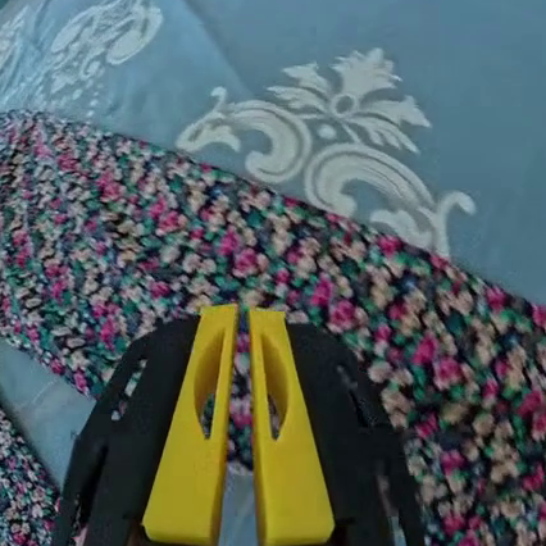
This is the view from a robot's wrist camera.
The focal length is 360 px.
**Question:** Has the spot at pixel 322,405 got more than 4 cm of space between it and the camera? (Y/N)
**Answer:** Y

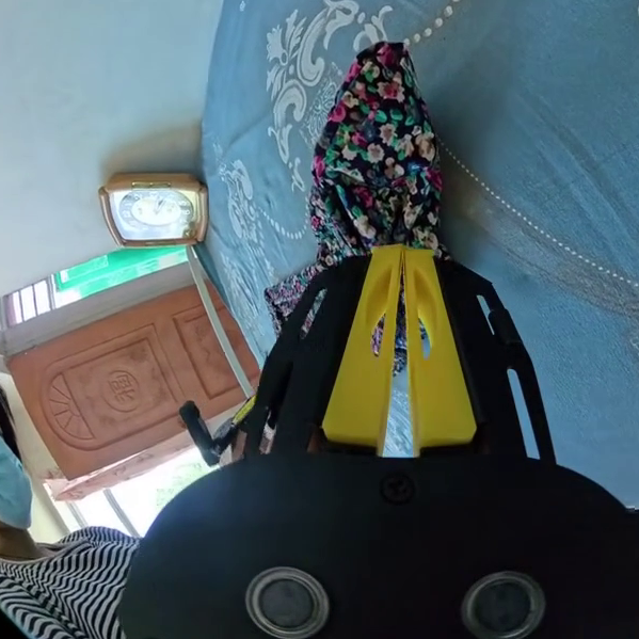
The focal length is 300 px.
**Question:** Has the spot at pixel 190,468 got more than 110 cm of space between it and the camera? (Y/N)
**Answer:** Y

